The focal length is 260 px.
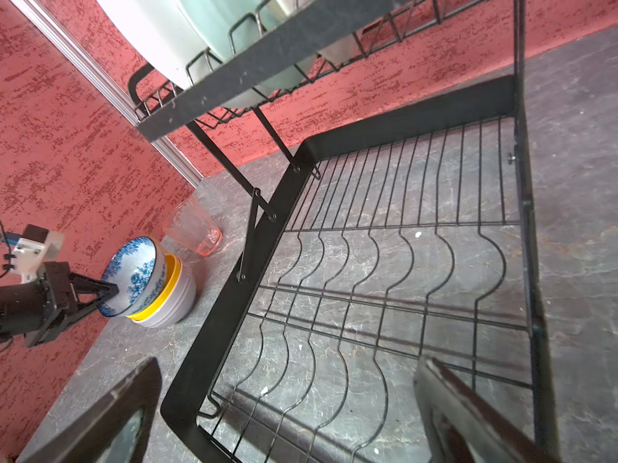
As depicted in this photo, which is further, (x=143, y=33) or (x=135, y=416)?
(x=143, y=33)

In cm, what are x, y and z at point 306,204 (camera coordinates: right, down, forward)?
(-0.5, -4.1, 41.6)

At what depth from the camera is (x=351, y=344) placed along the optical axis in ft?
0.887

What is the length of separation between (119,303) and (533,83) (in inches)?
25.52

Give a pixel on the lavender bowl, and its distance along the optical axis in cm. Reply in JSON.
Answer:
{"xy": [183, 296], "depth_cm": 40.3}

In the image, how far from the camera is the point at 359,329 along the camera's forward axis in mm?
270

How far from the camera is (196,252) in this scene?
517 millimetres

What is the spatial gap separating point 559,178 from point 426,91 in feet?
0.942

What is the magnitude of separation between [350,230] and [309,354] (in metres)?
0.146

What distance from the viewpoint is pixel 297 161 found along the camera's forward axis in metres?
0.427

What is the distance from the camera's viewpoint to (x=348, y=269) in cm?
30.4

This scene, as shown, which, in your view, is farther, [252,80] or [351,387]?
[351,387]

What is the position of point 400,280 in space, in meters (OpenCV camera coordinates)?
(0.086, 0.044, 0.260)

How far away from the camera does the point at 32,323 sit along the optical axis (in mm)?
283

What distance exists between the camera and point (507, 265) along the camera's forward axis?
9.79 inches

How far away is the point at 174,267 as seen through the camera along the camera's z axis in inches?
15.87

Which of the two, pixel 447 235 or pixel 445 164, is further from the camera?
pixel 445 164

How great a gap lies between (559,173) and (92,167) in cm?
86.2
